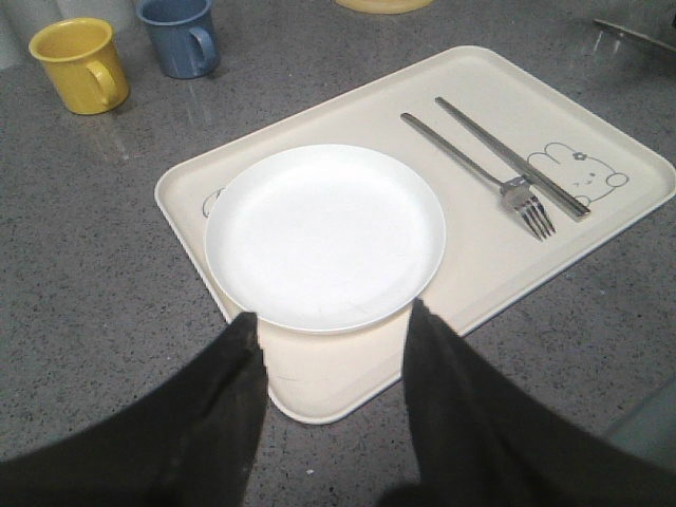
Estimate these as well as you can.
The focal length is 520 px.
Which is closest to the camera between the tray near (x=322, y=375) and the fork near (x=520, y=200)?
The tray

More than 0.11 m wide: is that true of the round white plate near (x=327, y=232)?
Yes

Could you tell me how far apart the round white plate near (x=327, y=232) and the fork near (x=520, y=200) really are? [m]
Around 0.154 m

